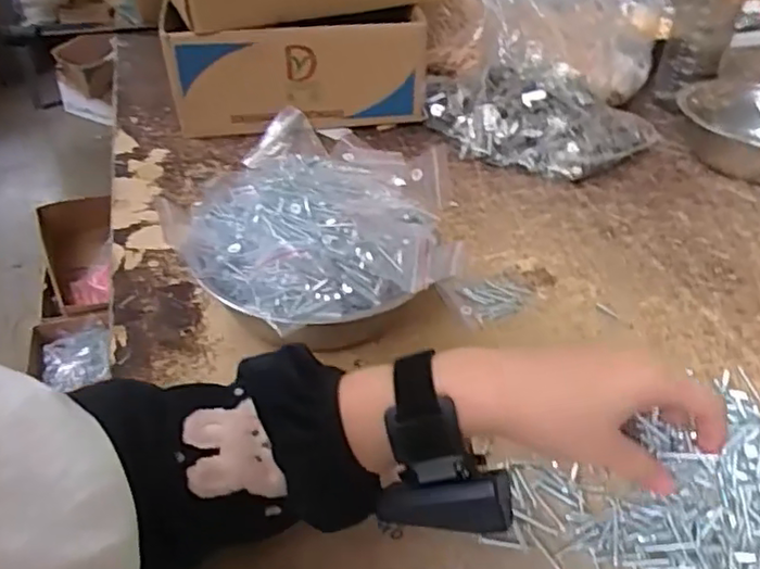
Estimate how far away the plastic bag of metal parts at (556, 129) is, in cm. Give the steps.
Edge pixels: (426, 97), (656, 141)
Actual span: about 28.7 cm
Apparent span = sqrt((656 - 426)^2 + (141 - 97)^2) = 234 px
Focal length: about 670 px
Distance = focal length * actual span / apparent span = 670 * 28.7 / 234 = 82.2 cm
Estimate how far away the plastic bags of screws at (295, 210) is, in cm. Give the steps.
Edge pixels: (173, 247), (460, 248)
Actual span: about 23.0 cm
Apparent span = sqrt((460 - 173)^2 + (248 - 247)^2) = 287 px
Distance = focal length * actual span / apparent span = 670 * 23.0 / 287 = 53.7 cm
